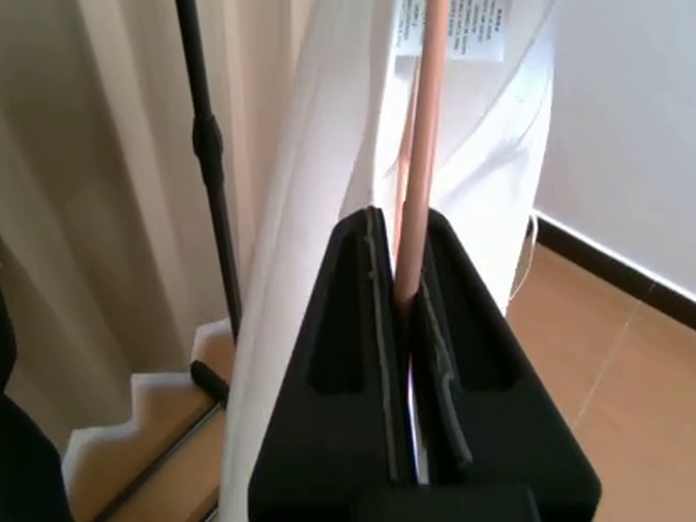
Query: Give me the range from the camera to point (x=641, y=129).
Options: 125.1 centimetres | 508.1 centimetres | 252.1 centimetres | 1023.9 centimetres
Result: 125.1 centimetres
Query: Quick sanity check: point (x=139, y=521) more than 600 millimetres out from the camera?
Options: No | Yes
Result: Yes
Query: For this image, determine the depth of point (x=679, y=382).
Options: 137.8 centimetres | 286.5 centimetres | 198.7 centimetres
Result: 137.8 centimetres
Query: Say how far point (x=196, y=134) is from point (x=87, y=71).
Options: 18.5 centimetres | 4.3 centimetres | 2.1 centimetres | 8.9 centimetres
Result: 18.5 centimetres
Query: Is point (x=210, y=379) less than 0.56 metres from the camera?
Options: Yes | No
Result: No
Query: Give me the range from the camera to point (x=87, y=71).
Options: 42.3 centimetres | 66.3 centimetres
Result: 66.3 centimetres
